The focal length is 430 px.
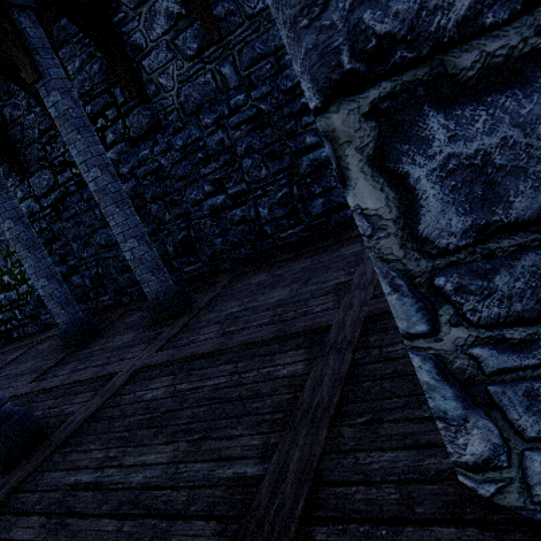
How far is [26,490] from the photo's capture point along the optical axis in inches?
144

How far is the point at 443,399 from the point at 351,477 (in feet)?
3.39

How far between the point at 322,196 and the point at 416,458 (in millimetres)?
5732

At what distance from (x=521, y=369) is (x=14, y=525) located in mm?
3699

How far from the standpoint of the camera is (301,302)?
16.9ft

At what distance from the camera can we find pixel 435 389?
155cm

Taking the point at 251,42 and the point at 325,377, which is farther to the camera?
the point at 251,42

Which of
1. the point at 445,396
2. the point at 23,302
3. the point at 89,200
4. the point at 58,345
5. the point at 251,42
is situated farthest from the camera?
the point at 23,302

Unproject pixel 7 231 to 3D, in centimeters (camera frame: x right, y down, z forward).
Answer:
(-493, -72, 773)

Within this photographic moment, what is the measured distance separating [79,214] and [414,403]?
9.37 metres

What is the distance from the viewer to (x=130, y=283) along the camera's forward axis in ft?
32.2

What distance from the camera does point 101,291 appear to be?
10.5 m

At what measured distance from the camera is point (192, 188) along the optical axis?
8413mm

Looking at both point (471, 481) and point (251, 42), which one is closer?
point (471, 481)

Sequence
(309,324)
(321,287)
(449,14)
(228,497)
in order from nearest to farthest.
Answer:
1. (449,14)
2. (228,497)
3. (309,324)
4. (321,287)

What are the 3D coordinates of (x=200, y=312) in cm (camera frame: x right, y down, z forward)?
(-112, 66, 670)

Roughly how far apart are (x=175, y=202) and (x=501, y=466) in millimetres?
7994

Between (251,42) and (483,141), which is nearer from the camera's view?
(483,141)

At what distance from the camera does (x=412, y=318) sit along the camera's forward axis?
4.76ft

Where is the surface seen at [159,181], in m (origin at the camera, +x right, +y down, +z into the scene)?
(-2.30, -1.81, 8.67)

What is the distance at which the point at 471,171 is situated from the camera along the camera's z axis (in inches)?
47.3

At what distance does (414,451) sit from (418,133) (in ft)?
5.76

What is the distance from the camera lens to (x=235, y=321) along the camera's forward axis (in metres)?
5.53
